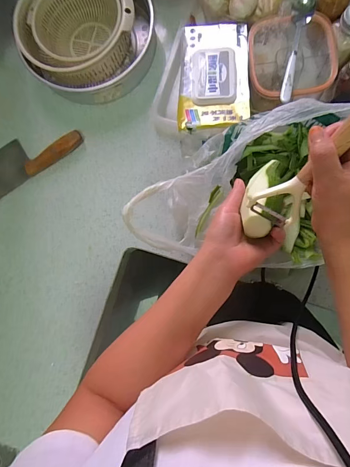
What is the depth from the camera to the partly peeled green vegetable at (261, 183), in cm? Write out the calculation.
Opposite edges: (263, 166), (262, 238)
True span across the line of sight ≈ 8.7 cm
Apparent span = √((263 - 262)² + (238 - 166)²) = 72 px
Focal length ≈ 310 px
Distance from the camera = focal length × true span / apparent span = 310 × 8.7 / 72 = 37.5 cm
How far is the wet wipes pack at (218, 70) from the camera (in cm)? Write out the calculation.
Opposite edges: (213, 23), (213, 128)
True span across the line of sight ≈ 17.4 cm
Apparent span = 128 - 23 = 105 px
Distance from the camera = focal length × true span / apparent span = 310 × 17.4 / 105 = 51.4 cm
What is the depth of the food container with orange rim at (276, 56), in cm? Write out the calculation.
Opposite edges: (274, 16), (274, 108)
True span across the line of sight ≈ 16.0 cm
Apparent span = 108 - 16 = 92 px
Distance from the camera = focal length × true span / apparent span = 310 × 16.0 / 92 = 53.9 cm
